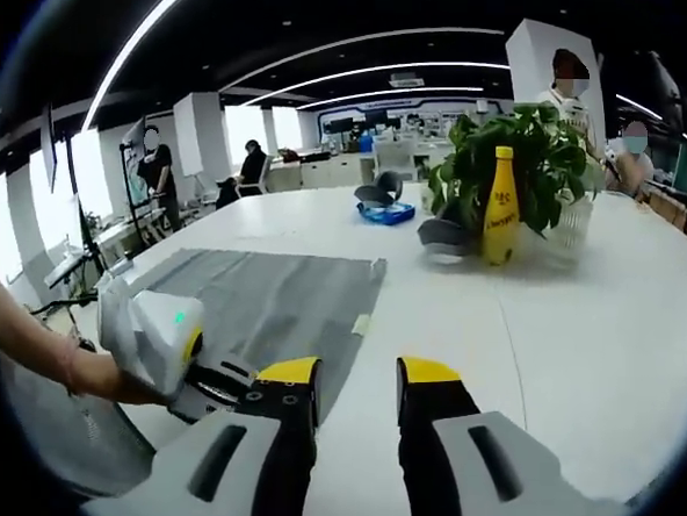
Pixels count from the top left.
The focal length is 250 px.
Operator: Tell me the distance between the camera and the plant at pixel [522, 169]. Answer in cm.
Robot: 30.5cm.
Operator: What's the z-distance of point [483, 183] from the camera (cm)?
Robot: 35.3cm.
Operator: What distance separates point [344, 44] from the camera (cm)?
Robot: 289.7cm.
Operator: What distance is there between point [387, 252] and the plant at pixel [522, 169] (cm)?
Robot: 31.3cm.
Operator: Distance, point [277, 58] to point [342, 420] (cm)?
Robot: 467.8cm.
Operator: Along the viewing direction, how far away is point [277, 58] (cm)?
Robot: 304.9cm.
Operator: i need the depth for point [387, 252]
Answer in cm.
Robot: 50.0cm.
